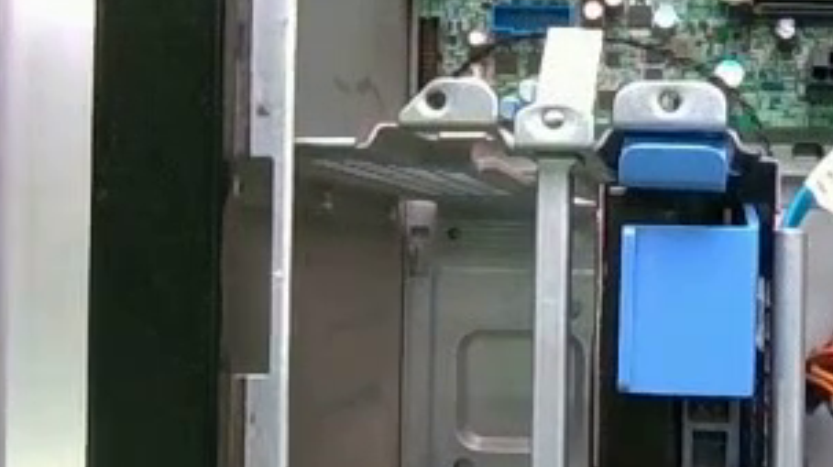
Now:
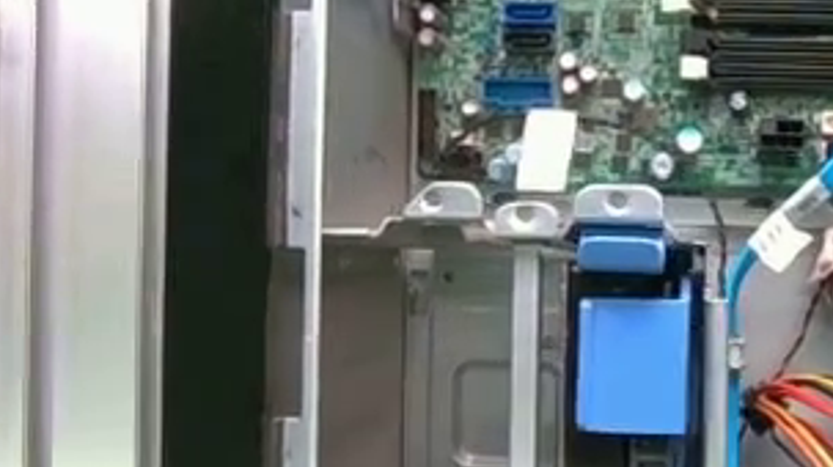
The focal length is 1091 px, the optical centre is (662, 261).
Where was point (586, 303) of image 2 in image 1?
[630, 231]
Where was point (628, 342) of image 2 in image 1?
[681, 278]
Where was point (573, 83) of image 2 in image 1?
[596, 9]
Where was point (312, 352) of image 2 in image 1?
[281, 291]
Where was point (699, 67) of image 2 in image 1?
out of view
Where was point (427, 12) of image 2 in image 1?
out of view
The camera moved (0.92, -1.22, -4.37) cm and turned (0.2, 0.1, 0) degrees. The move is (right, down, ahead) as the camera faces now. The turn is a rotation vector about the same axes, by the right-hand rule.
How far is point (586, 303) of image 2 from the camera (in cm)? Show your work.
Match in image 1: (630, 231)
Lens distortion: small
Corrected for the turn = (630, 231) rotated by (-0.2, -0.1, 0) degrees = (628, 235)
Disparity in y = 235 − 303 = -68 px
Pixels from centre = 235 − 261 = -26 px
Depth = (focal length × move down − pixels from centre × move ahead) / disparity = (1091 × (-1.22) − (-26) × (-4.37)) / (-68) = (-1331.02 − 113.62) / (-68) = -1444.64 / (-68) = 21.2 cm
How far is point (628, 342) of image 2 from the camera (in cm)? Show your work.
Match in image 1: (681, 278)
Lens distortion: small
Corrected for the turn = (681, 278) rotated by (-0.2, -0.1, 0) degrees = (679, 282)
Disparity in y = 282 − 342 = -60 px
Pixels from centre = 282 − 261 = 21 px
Depth = (focal length × move down − pixels from centre × move ahead) / disparity = (1091 × (-1.22) − 21 × (-4.37)) / (-60) = (-1331.02 − (-91.77)) / (-60) = -1239.25 / (-60) = 20.7 cm
